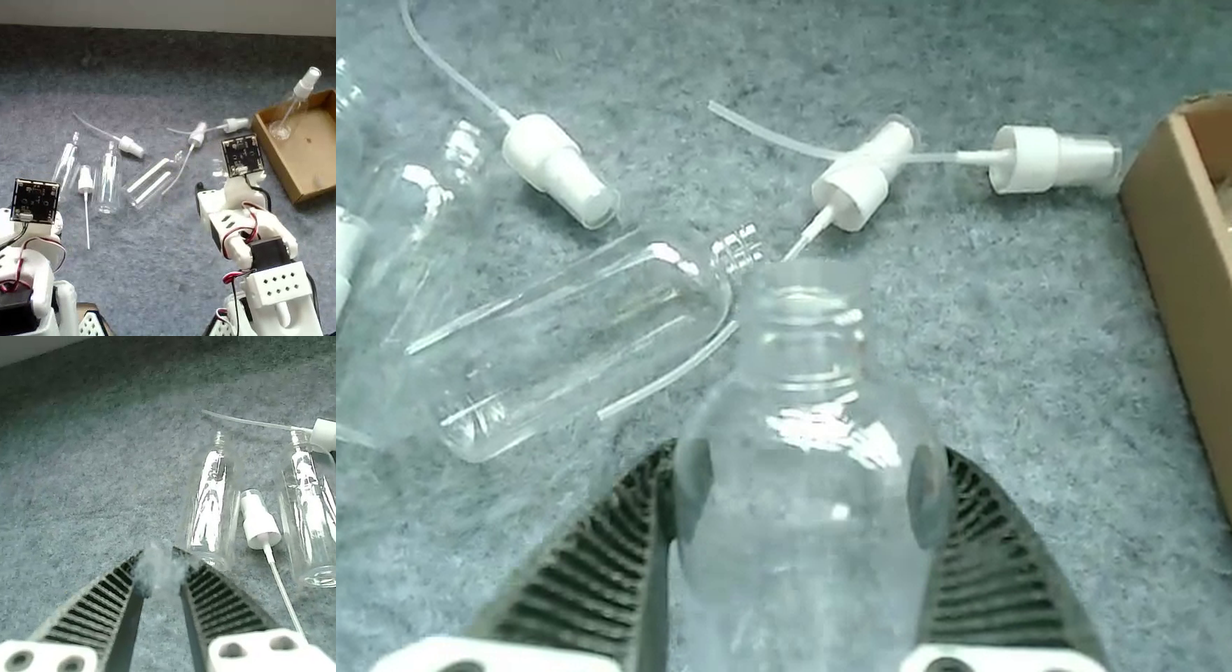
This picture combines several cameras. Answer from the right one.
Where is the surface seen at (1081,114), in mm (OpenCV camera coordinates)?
(117, -87, 259)

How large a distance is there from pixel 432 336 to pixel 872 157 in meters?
0.167

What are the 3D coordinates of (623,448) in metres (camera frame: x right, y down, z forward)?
(-0.052, 0.037, 0.217)

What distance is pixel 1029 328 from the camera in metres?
0.227

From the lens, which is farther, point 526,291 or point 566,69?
point 566,69

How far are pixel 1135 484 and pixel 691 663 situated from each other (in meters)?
0.145

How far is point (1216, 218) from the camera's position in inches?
7.61

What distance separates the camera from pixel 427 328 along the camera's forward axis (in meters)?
0.235

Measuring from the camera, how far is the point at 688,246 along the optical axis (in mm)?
244

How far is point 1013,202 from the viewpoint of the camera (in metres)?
0.246

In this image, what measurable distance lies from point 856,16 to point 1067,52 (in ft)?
0.290

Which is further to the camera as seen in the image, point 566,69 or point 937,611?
point 566,69

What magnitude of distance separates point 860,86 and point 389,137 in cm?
19.0

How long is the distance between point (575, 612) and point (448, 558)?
0.491 ft

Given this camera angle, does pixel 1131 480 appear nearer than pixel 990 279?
Yes

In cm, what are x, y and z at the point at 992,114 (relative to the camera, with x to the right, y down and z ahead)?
(8.3, -8.8, 26.1)

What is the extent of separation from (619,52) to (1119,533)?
260 mm

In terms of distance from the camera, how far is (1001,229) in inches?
9.52

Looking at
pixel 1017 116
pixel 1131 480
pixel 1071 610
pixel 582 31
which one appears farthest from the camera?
pixel 582 31

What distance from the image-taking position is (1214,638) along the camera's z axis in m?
0.191

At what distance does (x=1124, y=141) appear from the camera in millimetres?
254

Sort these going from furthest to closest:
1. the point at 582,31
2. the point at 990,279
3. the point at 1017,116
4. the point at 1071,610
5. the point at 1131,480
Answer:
the point at 582,31
the point at 1017,116
the point at 990,279
the point at 1131,480
the point at 1071,610

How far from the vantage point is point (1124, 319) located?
22.7 cm
